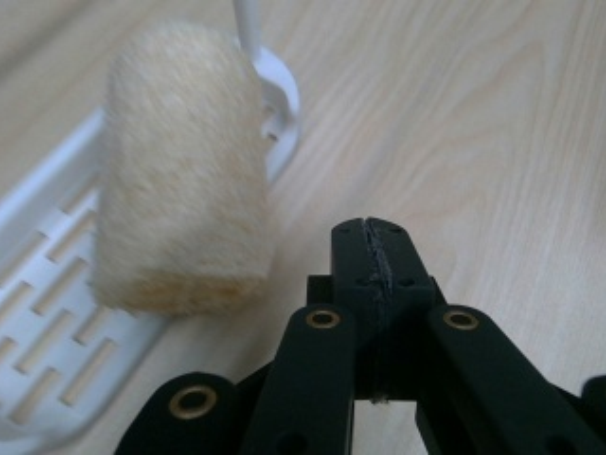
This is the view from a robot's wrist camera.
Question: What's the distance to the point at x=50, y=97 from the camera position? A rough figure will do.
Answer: About 7 in.

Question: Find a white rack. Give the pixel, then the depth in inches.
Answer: x=14, y=313, 6 in

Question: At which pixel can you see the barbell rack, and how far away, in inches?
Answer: Not in frame.

